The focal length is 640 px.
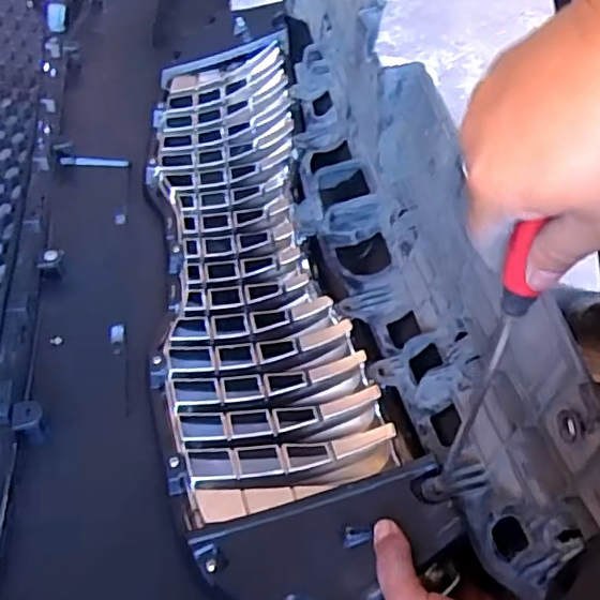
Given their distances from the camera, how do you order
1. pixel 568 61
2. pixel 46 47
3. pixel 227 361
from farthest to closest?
pixel 46 47 → pixel 227 361 → pixel 568 61

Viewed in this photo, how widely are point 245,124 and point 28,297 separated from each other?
36.6cm

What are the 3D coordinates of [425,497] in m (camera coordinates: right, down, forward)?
(0.085, 0.134, 0.432)

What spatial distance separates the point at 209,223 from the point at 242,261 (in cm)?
7.8

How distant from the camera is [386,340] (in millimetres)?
563

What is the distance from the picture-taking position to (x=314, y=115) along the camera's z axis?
2.660 feet

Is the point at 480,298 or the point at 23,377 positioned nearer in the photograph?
the point at 480,298

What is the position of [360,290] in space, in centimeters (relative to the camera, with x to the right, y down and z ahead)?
(5.9, -0.9, 62.1)

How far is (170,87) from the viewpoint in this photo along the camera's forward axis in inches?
36.03

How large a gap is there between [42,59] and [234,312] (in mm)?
528

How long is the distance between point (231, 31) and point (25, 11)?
312 mm

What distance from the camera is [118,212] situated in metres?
0.795

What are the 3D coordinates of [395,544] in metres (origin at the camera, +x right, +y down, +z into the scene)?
(0.059, 0.151, 0.394)

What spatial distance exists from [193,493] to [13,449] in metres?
0.166

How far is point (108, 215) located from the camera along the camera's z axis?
31.31 inches

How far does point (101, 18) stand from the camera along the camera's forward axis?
40.60 inches

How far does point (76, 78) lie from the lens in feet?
3.136

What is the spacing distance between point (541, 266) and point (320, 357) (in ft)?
1.077

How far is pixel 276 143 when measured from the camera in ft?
2.668

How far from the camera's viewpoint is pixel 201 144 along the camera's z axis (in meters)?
0.835

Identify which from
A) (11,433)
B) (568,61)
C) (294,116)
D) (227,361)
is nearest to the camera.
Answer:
(568,61)

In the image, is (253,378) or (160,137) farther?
(160,137)

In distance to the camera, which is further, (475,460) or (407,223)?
(407,223)
